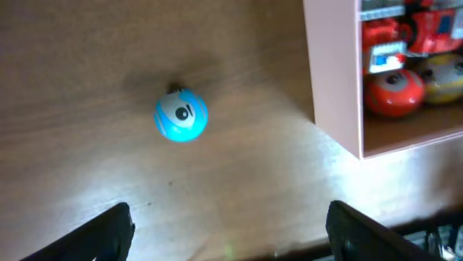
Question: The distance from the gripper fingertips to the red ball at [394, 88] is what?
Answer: about 26 centimeters

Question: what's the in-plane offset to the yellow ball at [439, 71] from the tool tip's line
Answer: 24 centimeters to the right, 2 centimeters up

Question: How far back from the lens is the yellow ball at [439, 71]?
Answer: about 27 centimeters

